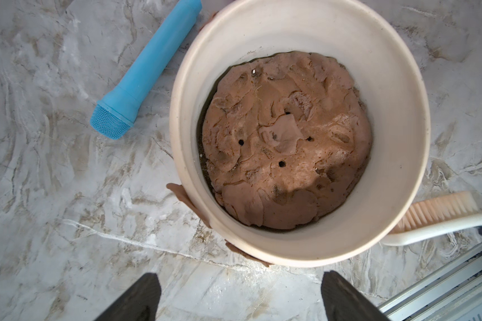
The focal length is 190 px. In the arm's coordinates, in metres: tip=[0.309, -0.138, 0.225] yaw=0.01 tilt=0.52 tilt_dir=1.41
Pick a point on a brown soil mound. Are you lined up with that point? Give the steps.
Brown soil mound: pixel (284, 139)
Spot straight below the gripper: (236, 253)
Gap right in the picture ≈ 0.054 m
Gap up in the picture ≈ 0.088 m
Picture right, in the arm's axes = (cos(yaw), sin(yaw)) = (cos(0.01), sin(0.01)) = (1.000, 0.010)
Picture up, in the arm's axes = (-sin(yaw), cos(yaw)) = (-0.010, 1.000)
Move = gap right × picture right + gap up × picture up = 0.054 × (1.000, 0.010) + 0.088 × (-0.010, 1.000) = (0.053, 0.089) m
Goal = tip + move = (0.309, -0.138) + (0.053, 0.089) = (0.362, -0.049) m
Length of the move = √(0.053² + 0.089²) = 0.104 m
Lined up (within 0.02 m)? 0.104 ≥ 0.02, so no
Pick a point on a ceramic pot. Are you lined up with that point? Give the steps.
Ceramic pot: pixel (398, 87)
Spot straight below the gripper: (236, 253)
Gap right in the picture ≈ 0.136 m
Gap up in the picture ≈ 0.122 m
Picture right, in the arm's axes = (cos(yaw), sin(yaw)) = (cos(0.01), sin(0.01)) = (1.000, 0.010)
Picture up, in the arm's axes = (-sin(yaw), cos(yaw)) = (-0.010, 1.000)
Move = gap right × picture right + gap up × picture up = 0.136 × (1.000, 0.010) + 0.122 × (-0.010, 1.000) = (0.135, 0.123) m
Goal = tip + move = (0.309, -0.138) + (0.135, 0.123) = (0.444, -0.015) m
Length of the move = √(0.135² + 0.123²) = 0.183 m
Lined up (within 0.02 m)? 0.183 ≥ 0.02, so no
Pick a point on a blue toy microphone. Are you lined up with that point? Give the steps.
Blue toy microphone: pixel (145, 73)
Spot straight below the gripper: (236, 253)
Gap right in the picture ≈ -0.121 m
Gap up in the picture ≈ 0.194 m
Picture right, in the arm's axes = (cos(yaw), sin(yaw)) = (cos(0.01), sin(0.01)) = (1.000, 0.010)
Picture up, in the arm's axes = (-sin(yaw), cos(yaw)) = (-0.010, 1.000)
Move = gap right × picture right + gap up × picture up = -0.121 × (1.000, 0.010) + 0.194 × (-0.010, 1.000) = (-0.123, 0.193) m
Goal = tip + move = (0.309, -0.138) + (-0.123, 0.193) = (0.186, 0.055) m
Length of the move = √((-0.123)² + 0.193²) = 0.229 m
Lined up (within 0.02 m)? 0.229 ≥ 0.02, so no
